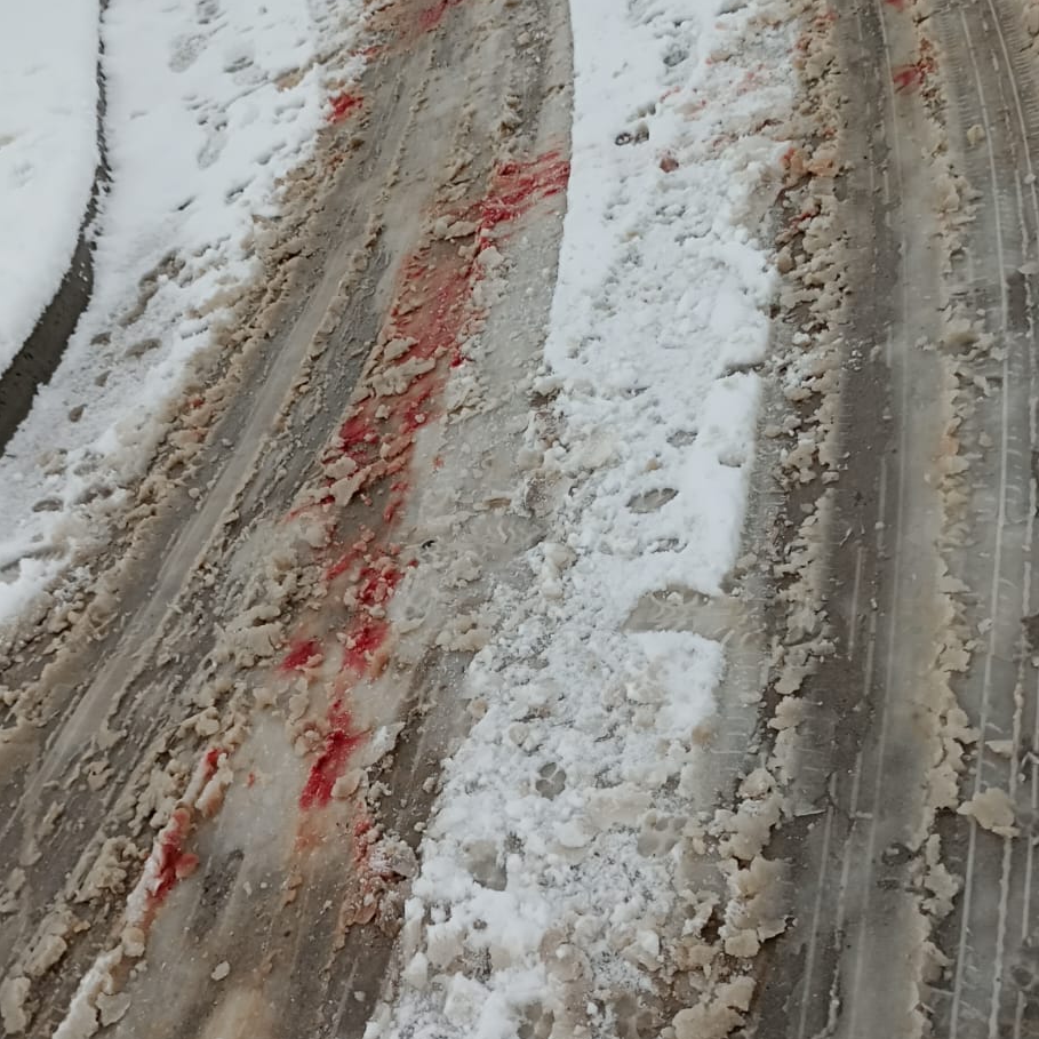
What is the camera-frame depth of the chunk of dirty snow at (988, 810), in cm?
232.6
